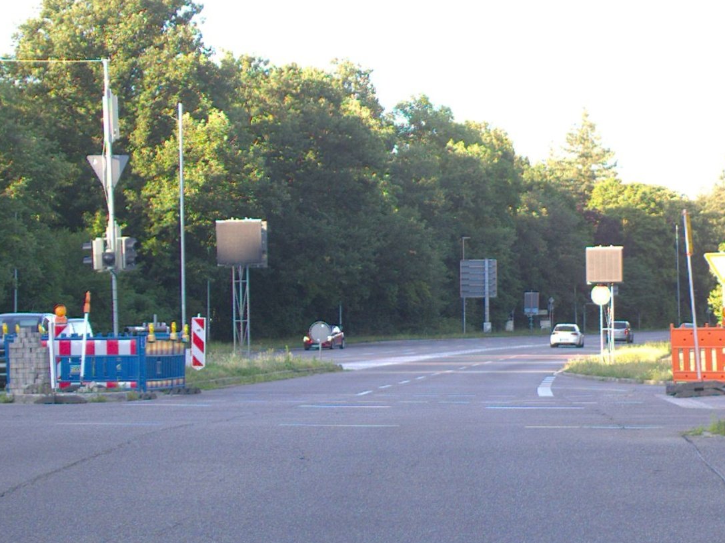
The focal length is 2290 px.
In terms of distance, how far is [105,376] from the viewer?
1647 inches

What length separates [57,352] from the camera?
37.2m

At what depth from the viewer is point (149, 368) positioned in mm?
42450

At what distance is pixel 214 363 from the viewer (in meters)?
48.7

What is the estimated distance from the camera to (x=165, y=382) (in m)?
38.6
